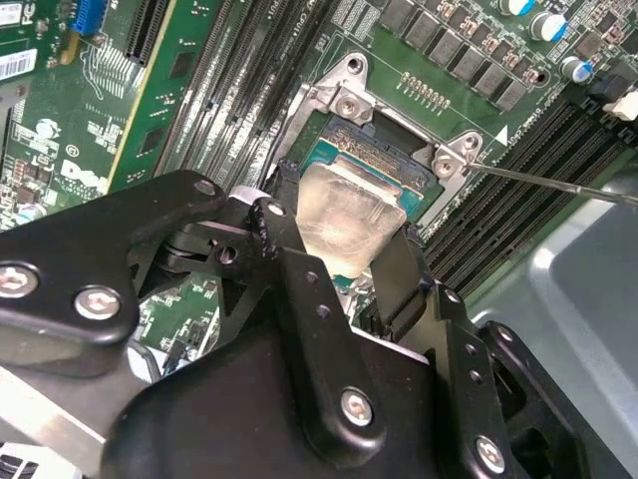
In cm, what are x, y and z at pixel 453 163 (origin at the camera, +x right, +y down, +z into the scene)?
(5.4, -2.9, 15.6)

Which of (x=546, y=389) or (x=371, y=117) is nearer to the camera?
(x=546, y=389)

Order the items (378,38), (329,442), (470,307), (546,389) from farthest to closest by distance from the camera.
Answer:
(470,307) → (378,38) → (546,389) → (329,442)

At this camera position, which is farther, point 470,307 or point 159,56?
point 470,307

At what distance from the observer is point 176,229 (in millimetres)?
92

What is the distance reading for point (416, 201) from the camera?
5.80 inches

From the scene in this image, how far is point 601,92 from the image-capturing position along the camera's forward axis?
0.426 ft

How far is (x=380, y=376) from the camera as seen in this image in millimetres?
80

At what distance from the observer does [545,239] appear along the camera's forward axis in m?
0.183

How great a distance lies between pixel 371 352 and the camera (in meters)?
0.084

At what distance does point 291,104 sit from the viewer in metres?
0.150

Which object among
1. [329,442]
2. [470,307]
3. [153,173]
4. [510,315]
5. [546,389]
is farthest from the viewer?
[470,307]

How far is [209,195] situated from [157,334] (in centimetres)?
15.2

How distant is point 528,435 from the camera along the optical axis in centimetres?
9.2

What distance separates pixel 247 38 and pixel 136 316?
11.0 cm

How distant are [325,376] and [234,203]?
0.066 metres

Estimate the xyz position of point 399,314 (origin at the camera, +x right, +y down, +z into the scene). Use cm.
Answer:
(2.7, 2.5, 12.9)

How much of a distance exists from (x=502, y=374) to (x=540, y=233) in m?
0.102

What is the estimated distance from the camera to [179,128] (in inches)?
6.05

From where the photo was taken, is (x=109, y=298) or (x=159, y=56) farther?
(x=159, y=56)

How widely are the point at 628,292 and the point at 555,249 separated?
39mm

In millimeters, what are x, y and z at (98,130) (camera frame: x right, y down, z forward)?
(-88, -43, 158)
